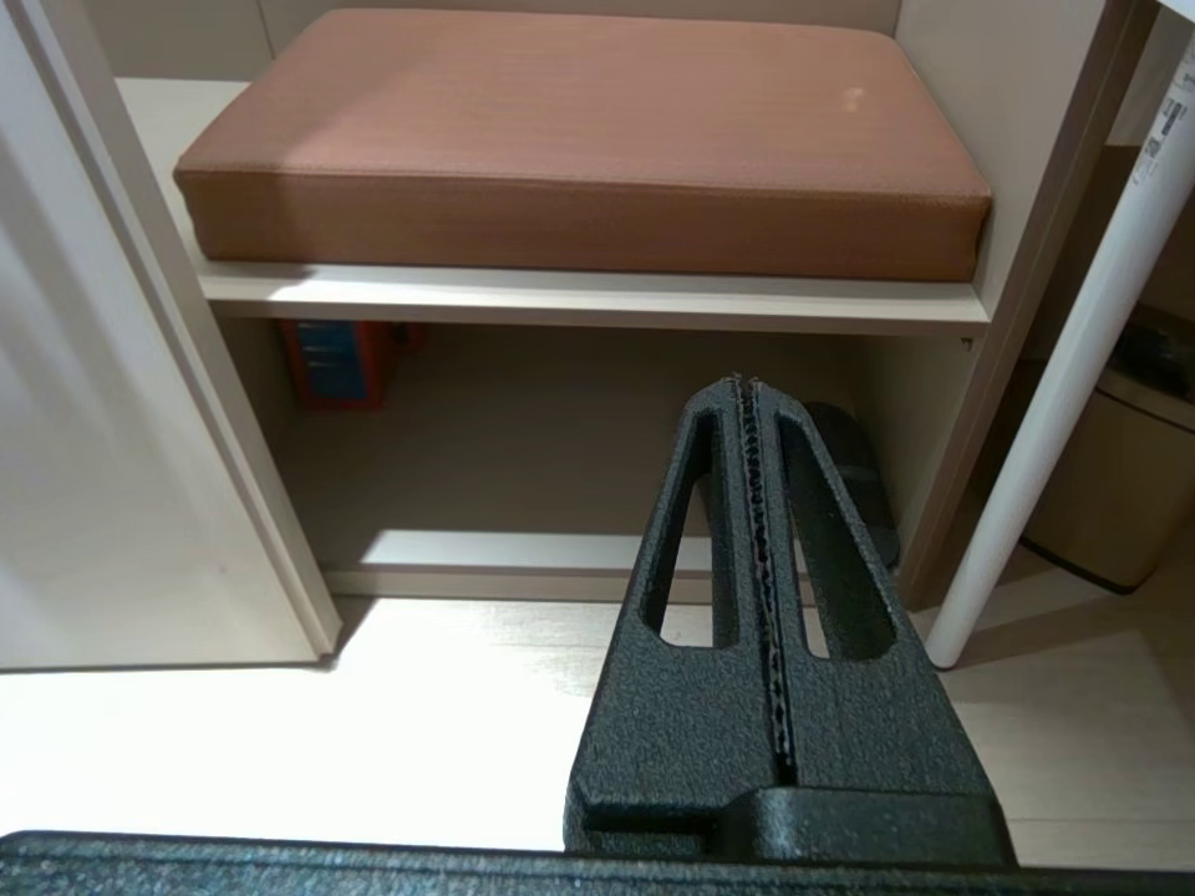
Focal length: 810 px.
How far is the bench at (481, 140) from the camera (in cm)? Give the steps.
Actual size ≈ 68.3 cm
Opposite edges: (202, 132), (967, 155)
Apparent size = √((967 - 202)² + (155 - 132)²) = 765 px
Distance = focal length · actual size / apparent size = 810 · 68.3 / 765 = 72.3 cm
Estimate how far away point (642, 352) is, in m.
1.238
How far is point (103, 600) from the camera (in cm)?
80.7
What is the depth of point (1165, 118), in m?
0.505
